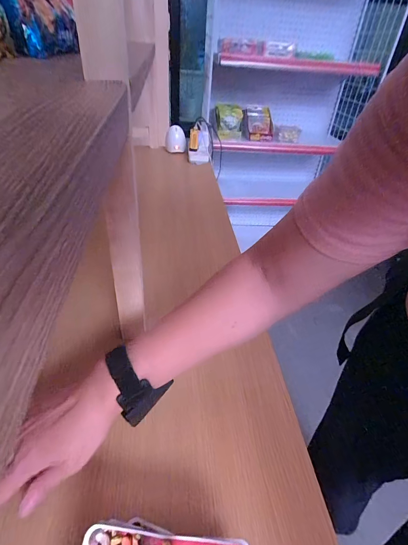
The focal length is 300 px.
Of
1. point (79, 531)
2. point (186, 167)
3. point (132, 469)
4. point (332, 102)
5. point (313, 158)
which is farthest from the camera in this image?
point (313, 158)

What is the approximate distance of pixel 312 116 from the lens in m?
1.493

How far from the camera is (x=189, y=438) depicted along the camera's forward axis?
363 millimetres

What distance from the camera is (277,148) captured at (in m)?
1.376

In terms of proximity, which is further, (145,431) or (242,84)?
(242,84)

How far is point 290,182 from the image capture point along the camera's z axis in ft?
5.576

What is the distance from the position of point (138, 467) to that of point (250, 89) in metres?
1.408

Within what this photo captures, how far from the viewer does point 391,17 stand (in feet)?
4.060

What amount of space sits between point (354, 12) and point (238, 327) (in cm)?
174.9

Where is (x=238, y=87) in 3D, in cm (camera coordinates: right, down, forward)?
(14.5, -77.5, 125.1)

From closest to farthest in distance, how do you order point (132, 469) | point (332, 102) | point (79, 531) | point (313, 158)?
point (79, 531) → point (132, 469) → point (332, 102) → point (313, 158)

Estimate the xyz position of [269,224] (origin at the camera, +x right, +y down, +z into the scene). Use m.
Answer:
(0.397, -0.291, 1.822)

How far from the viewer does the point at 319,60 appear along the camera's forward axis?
1370 millimetres

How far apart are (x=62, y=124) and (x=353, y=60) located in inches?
65.91

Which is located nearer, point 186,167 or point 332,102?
point 186,167

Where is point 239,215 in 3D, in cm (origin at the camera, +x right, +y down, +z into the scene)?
(20.5, -33.0, 172.5)

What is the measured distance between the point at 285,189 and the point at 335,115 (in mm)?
428

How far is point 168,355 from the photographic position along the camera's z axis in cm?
31.1

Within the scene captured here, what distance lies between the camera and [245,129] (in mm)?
1348

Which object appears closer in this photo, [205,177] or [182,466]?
[182,466]

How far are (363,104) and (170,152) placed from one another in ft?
3.094

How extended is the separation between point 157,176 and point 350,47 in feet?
3.714

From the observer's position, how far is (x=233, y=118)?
1.308m
